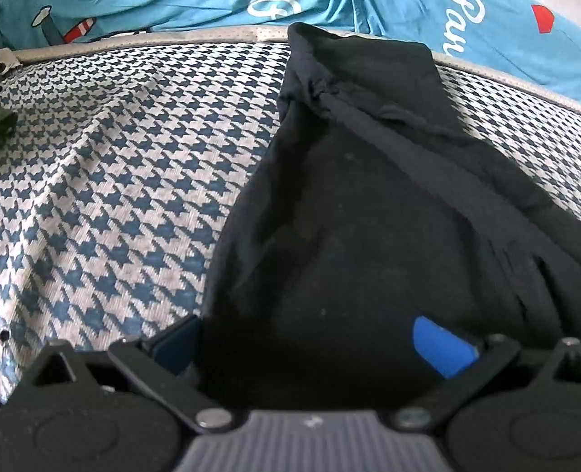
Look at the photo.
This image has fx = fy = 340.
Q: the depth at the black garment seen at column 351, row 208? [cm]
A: About 20.3 cm from the camera.
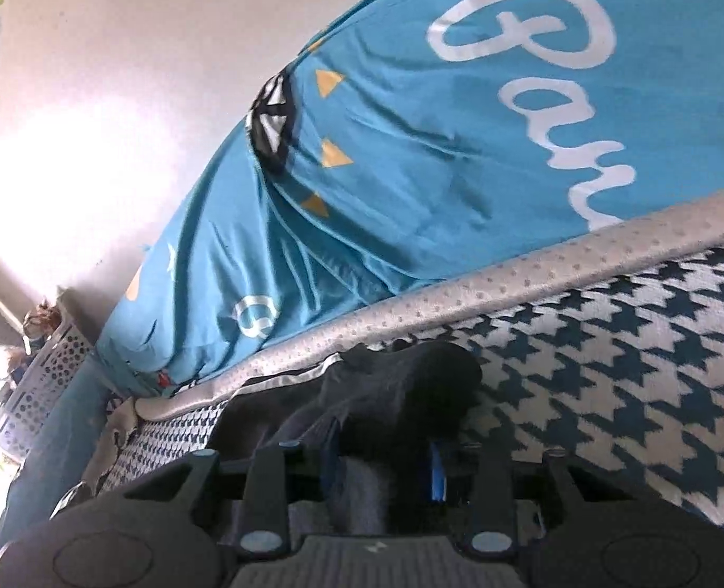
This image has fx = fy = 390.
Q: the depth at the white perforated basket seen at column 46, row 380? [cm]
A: About 65.3 cm from the camera.
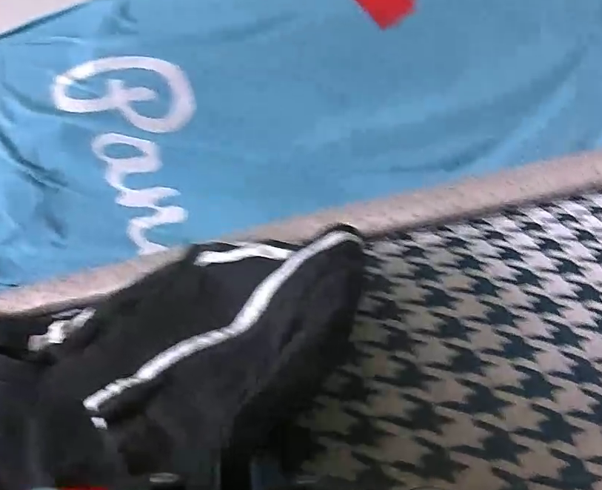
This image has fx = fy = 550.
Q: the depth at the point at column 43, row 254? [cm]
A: About 32.6 cm from the camera.
